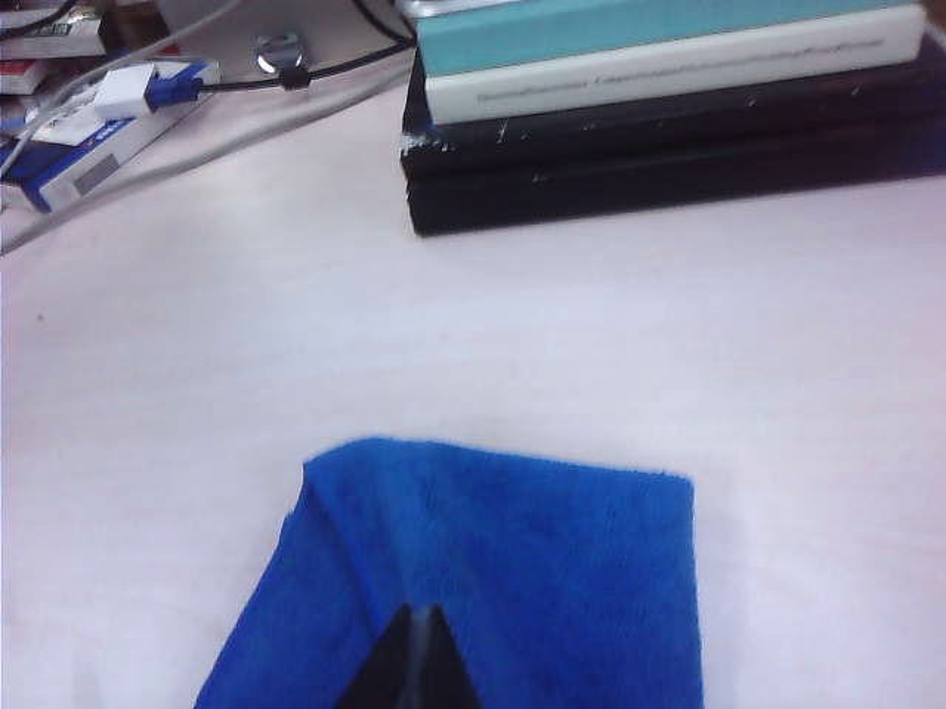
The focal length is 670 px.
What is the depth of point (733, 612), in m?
0.220
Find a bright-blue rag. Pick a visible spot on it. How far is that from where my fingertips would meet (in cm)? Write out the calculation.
Where the fingertips would meet: pixel (418, 613), depth ≈ 9.6 cm
Bright-blue rag: pixel (556, 564), depth ≈ 21.1 cm
Forward = object depth − fingertip depth = 21.1 − 9.6 = 11.5 cm
Right of the fingertips ≈ 3.2 cm
Down from the fingertips ≈ 3.0 cm
Distance = √(forward² + right² + down²) = √(11.5² + 3.2² + 3.0²) = 12.3 cm
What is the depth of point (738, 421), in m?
0.270
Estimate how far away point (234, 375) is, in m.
0.336
